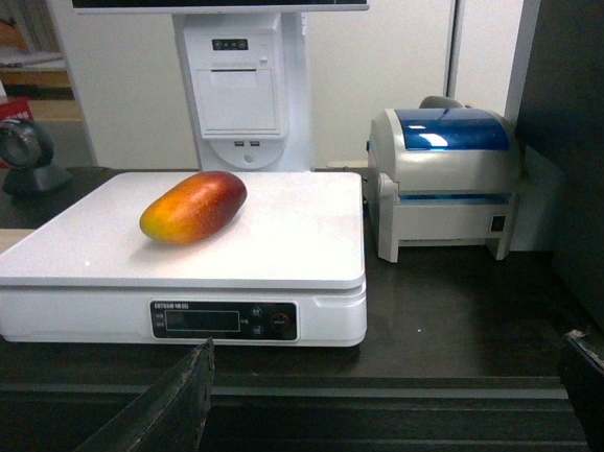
### Hey, how wide's the mango located at (192,206)? Measure in metres. Roughly is fine. Just the number.
0.06

### What depth does the camera see the mango located at (192,206) at? Measure in metres. Roughly is fine. Just the number.
0.40

